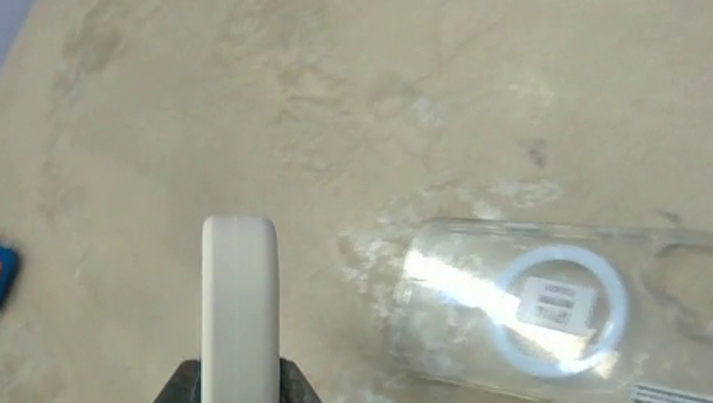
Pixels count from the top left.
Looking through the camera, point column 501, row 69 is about 37.3 cm away.
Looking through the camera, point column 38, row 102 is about 62.4 cm away.
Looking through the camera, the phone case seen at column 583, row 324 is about 30.2 cm away.
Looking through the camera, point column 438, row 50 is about 39.7 cm away.
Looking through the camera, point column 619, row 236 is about 31.2 cm away.
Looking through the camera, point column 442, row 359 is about 33.1 cm away.
